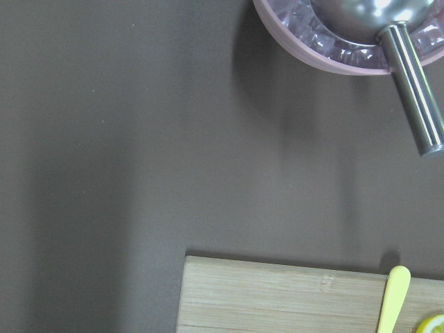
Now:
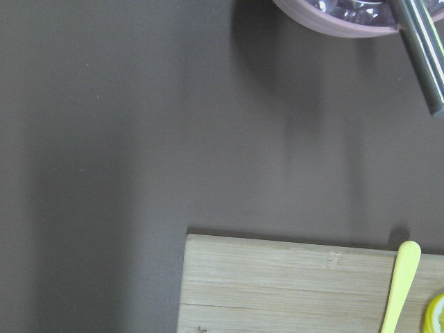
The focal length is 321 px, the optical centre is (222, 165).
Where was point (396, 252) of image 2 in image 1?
[387, 276]
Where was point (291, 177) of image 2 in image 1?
[287, 202]
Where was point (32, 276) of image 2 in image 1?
[31, 295]
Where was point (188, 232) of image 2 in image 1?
[187, 254]
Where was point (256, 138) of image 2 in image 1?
[254, 164]
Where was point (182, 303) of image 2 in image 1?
[180, 324]
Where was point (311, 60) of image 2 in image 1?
[307, 90]
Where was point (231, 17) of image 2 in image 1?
[232, 49]
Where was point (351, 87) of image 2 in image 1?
[345, 117]
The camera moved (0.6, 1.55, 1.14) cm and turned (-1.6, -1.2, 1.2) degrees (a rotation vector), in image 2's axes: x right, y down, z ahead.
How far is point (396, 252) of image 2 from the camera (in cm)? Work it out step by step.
Same point in image 1: (387, 276)
Lens distortion: small
With the camera's turn undone = (387, 276) rotated by (1.6, 1.2, -1.2) degrees = (396, 264)
Parallax in y = 264 - 252 = 12 px
Pixels from centre = 264 - 165 = 99 px
Depth = (focal length × move down - pixels from centre × move ahead) / parallax = (321 × 1.55 - 99 × 1.14) / 12 = (497.55 - 112.86) / 12 = 384.69 / 12 = 32.1 cm
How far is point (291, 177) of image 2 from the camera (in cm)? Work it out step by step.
Same point in image 1: (287, 202)
Lens distortion: small
With the camera's turn undone = (287, 202) rotated by (1.6, 1.2, -1.2) degrees = (295, 192)
Parallax in y = 192 - 177 = 15 px
Pixels from centre = 192 - 165 = 27 px
Depth = (focal length × move down - pixels from centre × move ahead) / parallax = (321 × 1.55 - 27 × 1.14) / 15 = (497.55 - 30.78) / 15 = 466.77 / 15 = 31.1 cm
